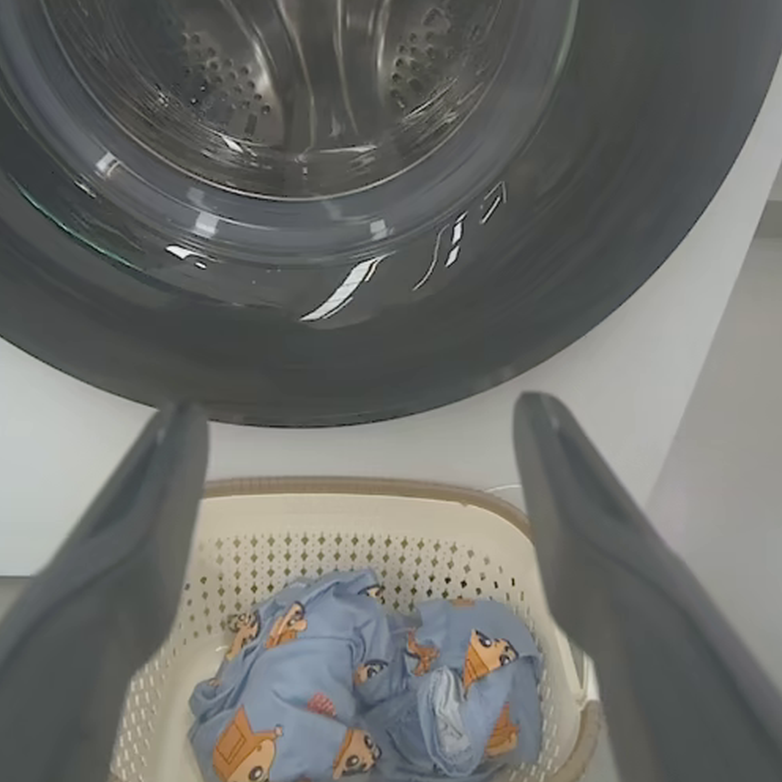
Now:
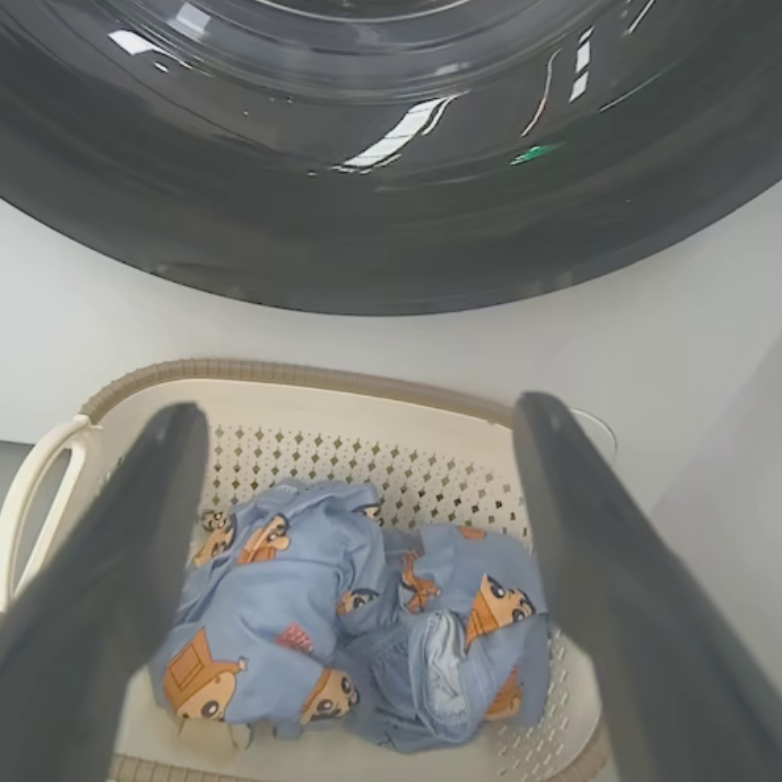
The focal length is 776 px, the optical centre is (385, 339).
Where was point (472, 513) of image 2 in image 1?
[461, 588]
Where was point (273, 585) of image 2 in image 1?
[297, 660]
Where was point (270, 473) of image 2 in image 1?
[283, 575]
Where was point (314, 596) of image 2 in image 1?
[333, 667]
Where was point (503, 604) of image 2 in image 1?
[491, 652]
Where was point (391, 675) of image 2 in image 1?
[407, 735]
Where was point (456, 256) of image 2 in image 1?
[412, 368]
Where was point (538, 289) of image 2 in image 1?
[479, 386]
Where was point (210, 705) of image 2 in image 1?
[255, 770]
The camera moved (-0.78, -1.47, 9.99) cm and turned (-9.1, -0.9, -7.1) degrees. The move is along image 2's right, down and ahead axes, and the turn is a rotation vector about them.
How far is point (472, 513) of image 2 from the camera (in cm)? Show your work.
In image 1: (461, 588)
Lens distortion: small
Without the rotation = (461, 588) rotated by (9.1, 0.9, 7.1) degrees = (447, 466)
Parallax in y = 466 - 513 = -47 px
Pixels from centre = 466 - 339 = 127 px
Depth = (focal length * move down - pixels from centre * move ahead) / parallax = (776 * (-1.47) - 127 * 9.99) / (-47) = (-1140.72 - 1268.73) / (-47) = -2409.45 / (-47) = 51.3 cm
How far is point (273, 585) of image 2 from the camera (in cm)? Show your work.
In image 1: (297, 660)
Lens distortion: small
Without the rotation = (297, 660) rotated by (9.1, 0.9, 7.1) degrees = (284, 512)
Parallax in y = 512 - 585 = -73 px
Pixels from centre = 512 - 339 = 173 px
Depth = (focal length * move down - pixels from centre * move ahead) / parallax = (776 * (-1.47) - 173 * 9.99) / (-73) = (-1140.72 - 1728.27) / (-73) = -2868.99 / (-73) = 39.3 cm
